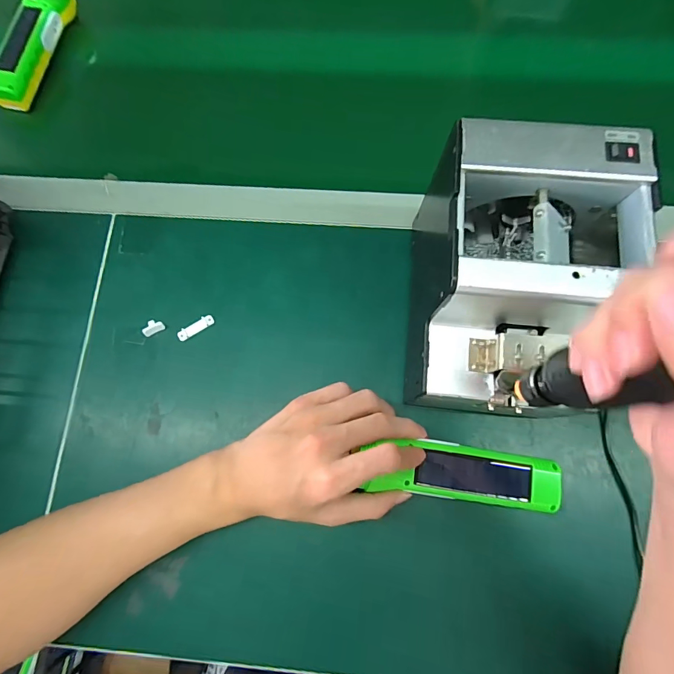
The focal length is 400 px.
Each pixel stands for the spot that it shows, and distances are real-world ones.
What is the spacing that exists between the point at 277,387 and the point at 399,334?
4.99 inches

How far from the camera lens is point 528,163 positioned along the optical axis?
0.884 ft

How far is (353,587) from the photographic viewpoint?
1.225ft

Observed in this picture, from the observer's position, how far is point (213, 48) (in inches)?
35.17

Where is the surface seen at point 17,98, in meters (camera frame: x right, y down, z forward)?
(-0.371, -0.275, 0.444)

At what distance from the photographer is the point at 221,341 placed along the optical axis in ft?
1.25

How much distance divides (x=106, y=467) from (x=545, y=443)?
0.39 meters

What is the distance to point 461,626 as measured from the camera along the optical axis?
352mm

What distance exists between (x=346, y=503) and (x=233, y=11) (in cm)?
102.6

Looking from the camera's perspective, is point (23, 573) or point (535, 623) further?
point (535, 623)

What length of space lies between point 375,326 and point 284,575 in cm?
24.9

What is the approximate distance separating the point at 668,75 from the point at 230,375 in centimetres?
91.0

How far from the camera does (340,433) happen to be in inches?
11.26

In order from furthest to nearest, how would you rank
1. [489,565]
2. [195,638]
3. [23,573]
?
1. [489,565]
2. [195,638]
3. [23,573]

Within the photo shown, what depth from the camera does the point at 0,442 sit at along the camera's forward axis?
0.34 metres

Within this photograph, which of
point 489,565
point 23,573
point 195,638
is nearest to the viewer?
point 23,573

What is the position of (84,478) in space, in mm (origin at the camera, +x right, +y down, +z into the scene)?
(-227, 127, 340)

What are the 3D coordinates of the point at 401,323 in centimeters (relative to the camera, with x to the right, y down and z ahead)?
(6.0, -1.3, 38.8)

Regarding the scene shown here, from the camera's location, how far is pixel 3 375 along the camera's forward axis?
14.35 inches

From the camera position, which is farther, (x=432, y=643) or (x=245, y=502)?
(x=432, y=643)

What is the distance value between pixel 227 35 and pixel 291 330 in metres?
0.85

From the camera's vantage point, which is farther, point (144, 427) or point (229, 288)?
point (229, 288)

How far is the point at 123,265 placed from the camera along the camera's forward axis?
0.40m
